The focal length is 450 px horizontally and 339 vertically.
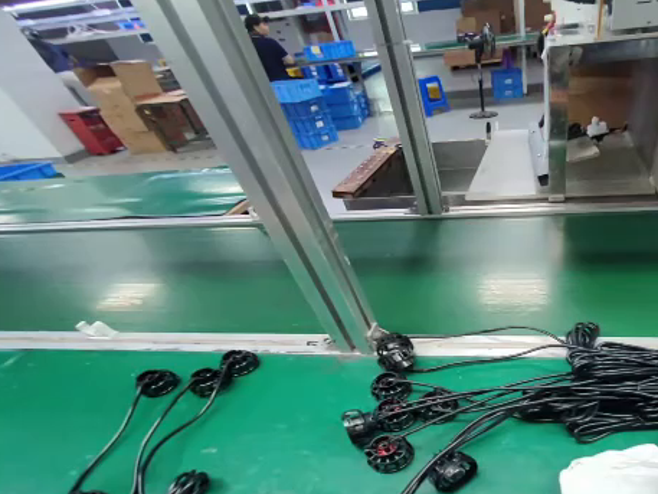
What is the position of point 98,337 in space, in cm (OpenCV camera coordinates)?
(-29.3, 16.8, 70.5)

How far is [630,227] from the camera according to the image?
730 mm

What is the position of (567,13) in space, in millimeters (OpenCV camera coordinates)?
(459, -594, 881)

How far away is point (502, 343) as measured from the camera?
443 mm

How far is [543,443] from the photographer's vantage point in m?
0.330

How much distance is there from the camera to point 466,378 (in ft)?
1.377

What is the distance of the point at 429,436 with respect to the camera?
36.6cm

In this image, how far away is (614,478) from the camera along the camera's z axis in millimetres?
255

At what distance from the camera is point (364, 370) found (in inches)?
19.11

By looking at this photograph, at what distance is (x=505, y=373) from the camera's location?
40.7 cm

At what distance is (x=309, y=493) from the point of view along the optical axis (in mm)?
352
